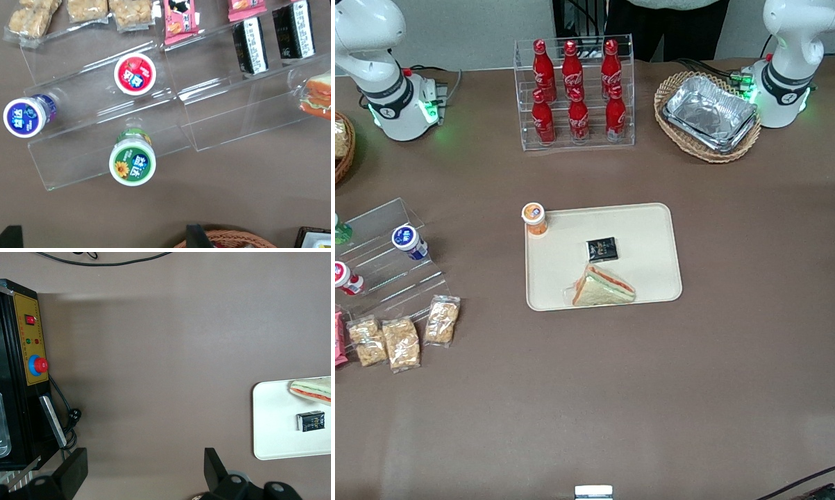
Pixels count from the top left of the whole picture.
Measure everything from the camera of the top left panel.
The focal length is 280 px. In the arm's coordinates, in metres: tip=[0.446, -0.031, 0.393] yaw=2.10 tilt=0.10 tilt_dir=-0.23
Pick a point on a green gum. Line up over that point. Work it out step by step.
Green gum: at (133, 160)
Where the gripper would land: (126, 148)
Offset right in the image ≈ 0.007 m
Offset up in the image ≈ -0.013 m
Image right, in the arm's axes = (cos(yaw), sin(yaw)) = (cos(2.10), sin(2.10)) = (-0.505, 0.863)
Image up, in the arm's axes = (-sin(yaw), cos(yaw)) = (-0.863, -0.505)
Move = offset right × image right + offset up × image up = 0.007 × (-0.505, 0.863) + (-0.013) × (-0.863, -0.505) = (0.008, 0.013) m
Target = tip + move = (0.446, -0.031) + (0.008, 0.013) = (0.454, -0.018) m
Distance to move = √(0.008² + 0.013²) = 0.015 m
Lined up before the move (within 0.02 m)? 0.015 < 0.02, so yes
